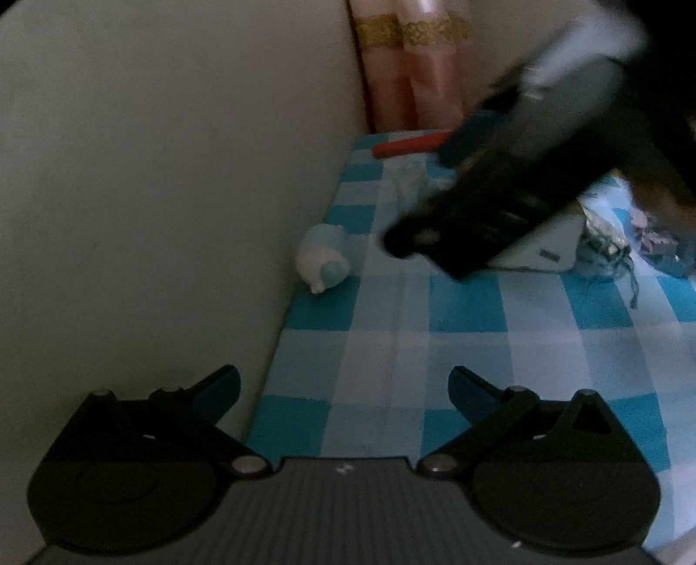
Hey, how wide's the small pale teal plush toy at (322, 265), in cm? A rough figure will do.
About 4 cm.
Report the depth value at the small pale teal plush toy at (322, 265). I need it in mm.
Somewhere near 232 mm.
